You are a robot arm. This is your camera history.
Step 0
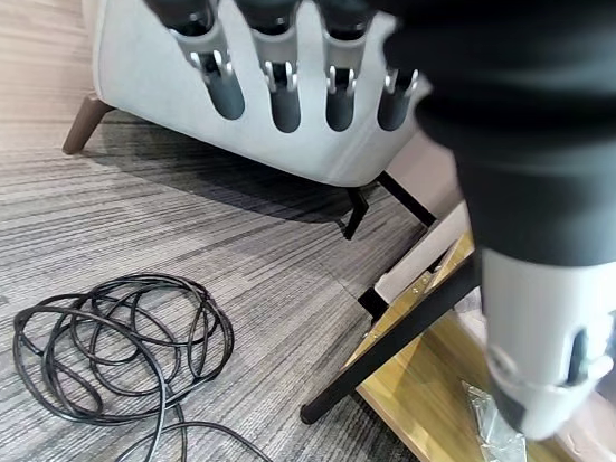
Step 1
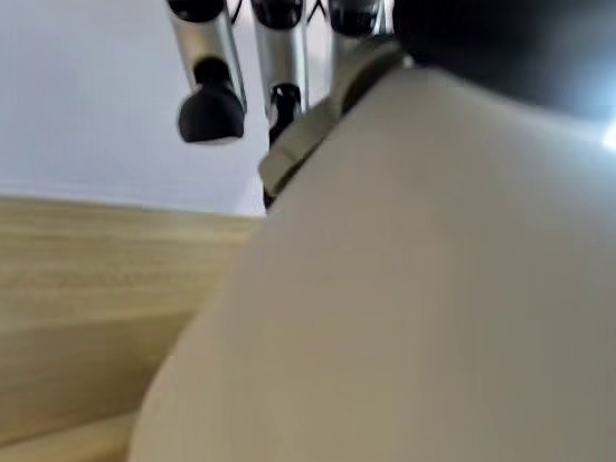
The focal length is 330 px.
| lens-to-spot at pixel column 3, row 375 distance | 10.9 cm |
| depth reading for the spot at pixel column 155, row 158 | 17.3 cm |
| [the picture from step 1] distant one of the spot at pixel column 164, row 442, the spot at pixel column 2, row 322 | the spot at pixel column 2, row 322 |
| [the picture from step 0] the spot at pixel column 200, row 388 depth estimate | 40.0 cm |
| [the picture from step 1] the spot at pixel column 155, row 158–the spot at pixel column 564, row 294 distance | 17.8 cm |
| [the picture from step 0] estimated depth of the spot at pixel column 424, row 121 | 6.0 cm |
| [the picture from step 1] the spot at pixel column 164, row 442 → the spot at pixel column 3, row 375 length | 8.1 cm |
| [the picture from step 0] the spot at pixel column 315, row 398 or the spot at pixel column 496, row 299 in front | the spot at pixel column 496, row 299 |
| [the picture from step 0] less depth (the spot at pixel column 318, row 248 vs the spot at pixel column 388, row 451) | the spot at pixel column 388, row 451 |
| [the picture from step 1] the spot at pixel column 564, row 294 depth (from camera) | 3.5 cm |
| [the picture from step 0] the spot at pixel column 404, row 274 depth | 63.8 cm |
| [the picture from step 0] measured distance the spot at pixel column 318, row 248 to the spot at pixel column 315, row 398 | 33.3 cm |
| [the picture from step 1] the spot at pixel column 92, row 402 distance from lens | 11.6 cm |
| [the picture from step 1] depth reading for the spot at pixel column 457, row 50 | 5.2 cm |
